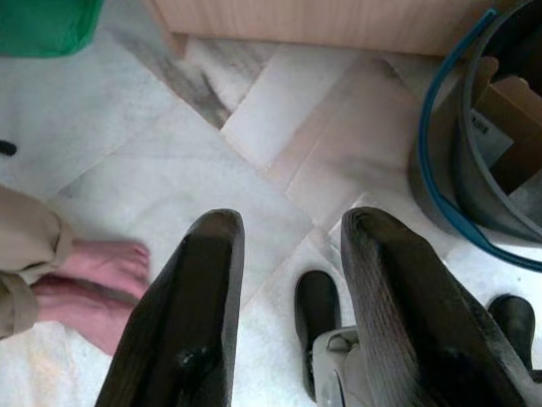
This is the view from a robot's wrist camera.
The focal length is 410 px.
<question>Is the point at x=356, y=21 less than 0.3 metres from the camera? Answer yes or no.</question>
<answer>no</answer>
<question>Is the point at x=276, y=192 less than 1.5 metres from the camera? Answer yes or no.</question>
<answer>yes</answer>
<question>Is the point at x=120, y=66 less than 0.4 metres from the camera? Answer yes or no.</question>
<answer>no</answer>
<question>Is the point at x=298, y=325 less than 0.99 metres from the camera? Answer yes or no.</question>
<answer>yes</answer>
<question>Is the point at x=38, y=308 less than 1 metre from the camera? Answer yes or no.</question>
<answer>yes</answer>
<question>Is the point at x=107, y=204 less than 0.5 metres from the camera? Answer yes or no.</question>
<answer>no</answer>
